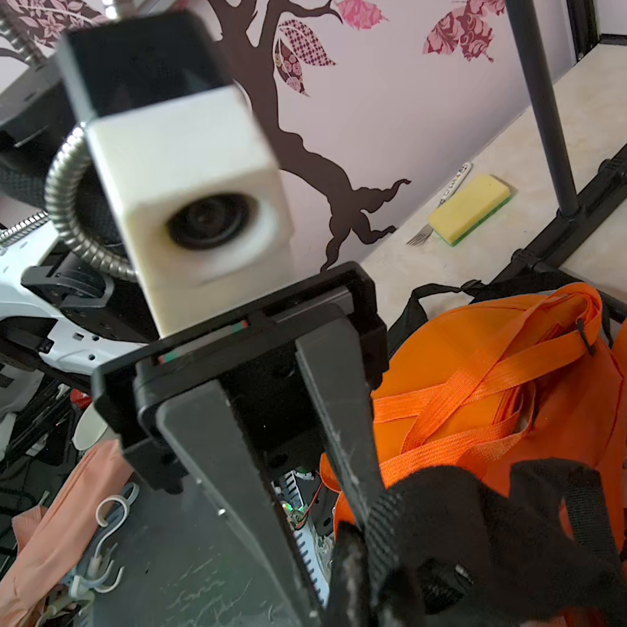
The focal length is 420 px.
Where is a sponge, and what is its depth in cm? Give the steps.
Pixel: (482, 197)
Endpoints: (437, 233), (499, 181)
Apparent span = √((499 − 437)² + (233 − 181)²) = 81 px
Physical span ≈ 11.9 cm
Distance = focal length × physical span / apparent span = 420 × 11.9 / 81 = 61.7 cm
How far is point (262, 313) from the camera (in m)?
0.15
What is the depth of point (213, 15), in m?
0.54
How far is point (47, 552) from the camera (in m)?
0.60
